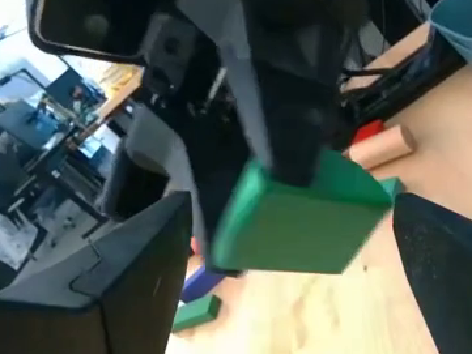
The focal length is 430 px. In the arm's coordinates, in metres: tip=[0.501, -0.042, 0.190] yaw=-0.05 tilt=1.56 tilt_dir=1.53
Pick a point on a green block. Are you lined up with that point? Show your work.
Green block: pixel (297, 217)
Going straight down, the gripper lands at: (320, 233)
Gap right in the image: about 0.001 m
Gap up in the image: about -0.008 m (measured in the arm's xy plane; from this camera angle, the point appears above the landing spot)
Image right, in the arm's axes = (cos(yaw), sin(yaw)) = (cos(-0.05), sin(-0.05)) = (0.999, -0.050)
Image up, in the arm's axes = (-sin(yaw), cos(yaw)) = (0.050, 0.999)
Move = gap right * image right + gap up * image up = 0.001 * (0.999, -0.050) + (-0.008) * (0.050, 0.999) = (0.001, -0.008) m
Goal = tip + move = (0.501, -0.042) + (0.001, -0.008) = (0.502, -0.050) m
Length of the move = sqrt(0.001^2 + (-0.008)^2) = 0.008 m
Lined up (within 0.02 m)? 0.008 < 0.02, so yes
